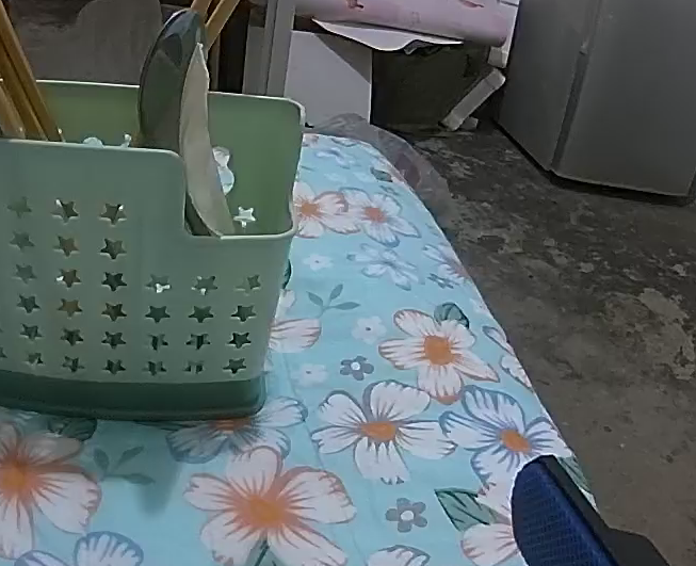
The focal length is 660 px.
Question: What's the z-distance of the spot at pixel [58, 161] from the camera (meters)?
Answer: 0.212 m

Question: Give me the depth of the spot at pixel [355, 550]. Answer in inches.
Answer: 10.0 in

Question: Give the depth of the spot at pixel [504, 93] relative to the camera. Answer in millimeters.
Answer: 2275 mm

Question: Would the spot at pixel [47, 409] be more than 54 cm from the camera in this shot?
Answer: No

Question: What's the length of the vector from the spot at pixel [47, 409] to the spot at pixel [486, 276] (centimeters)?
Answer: 127.3 cm

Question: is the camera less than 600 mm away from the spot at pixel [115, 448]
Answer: Yes

